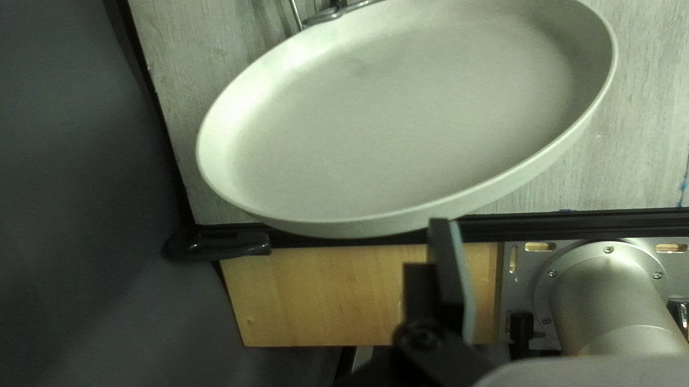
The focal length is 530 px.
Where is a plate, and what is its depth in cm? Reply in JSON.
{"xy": [405, 117], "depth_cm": 33.2}
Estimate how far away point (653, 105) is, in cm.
43.5
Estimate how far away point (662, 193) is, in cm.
47.0
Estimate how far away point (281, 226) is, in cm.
25.7
